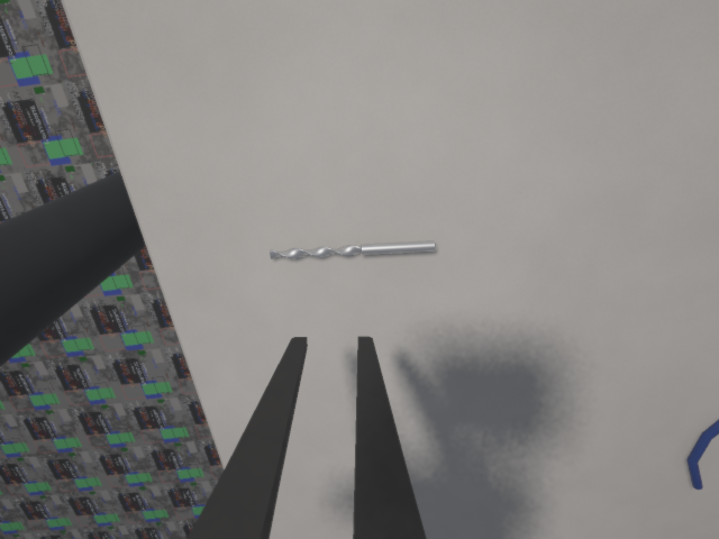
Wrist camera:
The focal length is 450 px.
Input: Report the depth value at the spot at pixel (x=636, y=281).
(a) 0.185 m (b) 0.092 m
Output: (a)
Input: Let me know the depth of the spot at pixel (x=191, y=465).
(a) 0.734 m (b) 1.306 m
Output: (b)
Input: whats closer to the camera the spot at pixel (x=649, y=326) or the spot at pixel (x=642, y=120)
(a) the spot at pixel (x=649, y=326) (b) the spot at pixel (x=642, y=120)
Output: (b)
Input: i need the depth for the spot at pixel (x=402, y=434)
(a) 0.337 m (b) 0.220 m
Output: (b)
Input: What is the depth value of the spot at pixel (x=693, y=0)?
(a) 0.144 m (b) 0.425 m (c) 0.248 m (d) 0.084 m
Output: (a)
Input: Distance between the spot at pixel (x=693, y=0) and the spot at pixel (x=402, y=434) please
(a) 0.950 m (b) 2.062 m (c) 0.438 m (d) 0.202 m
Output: (d)
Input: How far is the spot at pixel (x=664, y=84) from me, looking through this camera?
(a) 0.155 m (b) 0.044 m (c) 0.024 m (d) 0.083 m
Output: (a)
